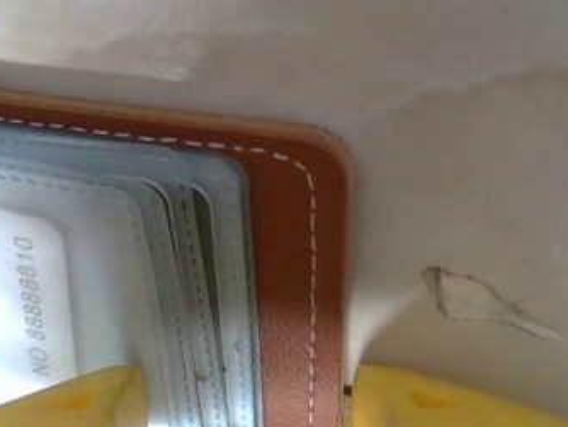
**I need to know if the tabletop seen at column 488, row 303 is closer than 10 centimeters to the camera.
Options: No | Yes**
Yes

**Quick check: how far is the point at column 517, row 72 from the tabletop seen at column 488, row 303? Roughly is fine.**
3 centimeters.

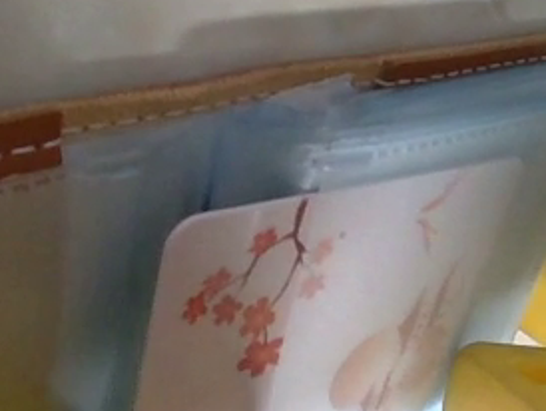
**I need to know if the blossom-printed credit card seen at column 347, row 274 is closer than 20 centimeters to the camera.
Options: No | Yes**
Yes

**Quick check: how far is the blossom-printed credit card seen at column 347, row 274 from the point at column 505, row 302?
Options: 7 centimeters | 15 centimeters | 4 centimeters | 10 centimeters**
4 centimeters

